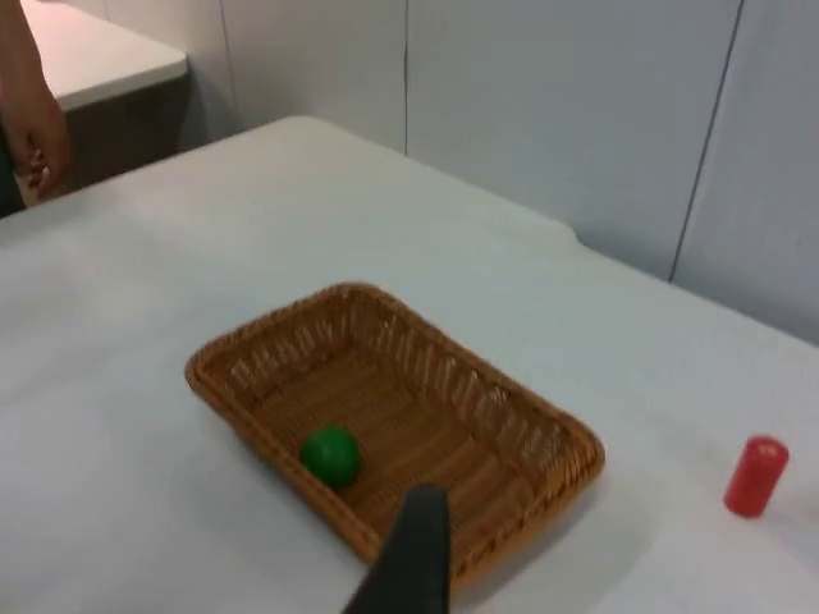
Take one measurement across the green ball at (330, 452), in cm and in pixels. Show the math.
Physical size ~ 4.4 cm
Endpoints: (311, 433), (354, 476)
Apparent size = sqrt((354 - 311)**2 + (476 - 433)**2) = 61 px
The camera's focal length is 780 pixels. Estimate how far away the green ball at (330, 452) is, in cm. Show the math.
Distance from the camera = focal length * physical size / apparent size = 780 * 4.4 / 61 = 56.3 cm
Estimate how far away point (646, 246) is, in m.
0.870
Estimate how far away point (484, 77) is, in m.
0.919
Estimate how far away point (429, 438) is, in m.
0.623
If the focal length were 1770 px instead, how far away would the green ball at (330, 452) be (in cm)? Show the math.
Distance from the camera = focal length * physical size / apparent size = 1770 * 4.4 / 61 = 127.7 cm
